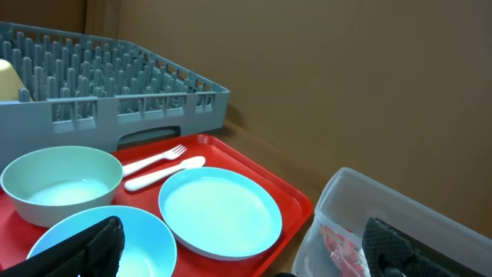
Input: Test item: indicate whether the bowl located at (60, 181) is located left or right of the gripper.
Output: left
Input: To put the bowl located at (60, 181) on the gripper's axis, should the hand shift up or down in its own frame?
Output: down
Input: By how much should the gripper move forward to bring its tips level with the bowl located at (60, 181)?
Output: roughly 20.5 centimetres
